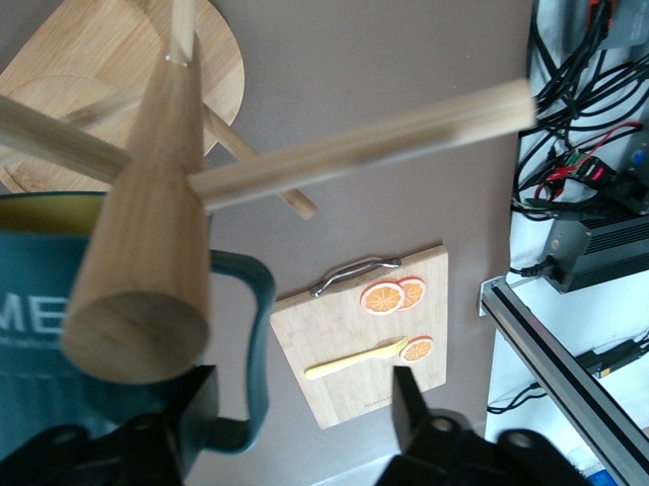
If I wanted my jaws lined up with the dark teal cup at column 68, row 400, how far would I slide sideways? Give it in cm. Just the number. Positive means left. 6.5
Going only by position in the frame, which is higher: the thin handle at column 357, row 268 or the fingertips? the thin handle at column 357, row 268
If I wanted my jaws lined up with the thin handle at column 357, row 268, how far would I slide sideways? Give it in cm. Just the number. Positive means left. -4.6
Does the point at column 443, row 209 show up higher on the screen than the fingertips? yes
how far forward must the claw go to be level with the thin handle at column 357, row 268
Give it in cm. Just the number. 31.4
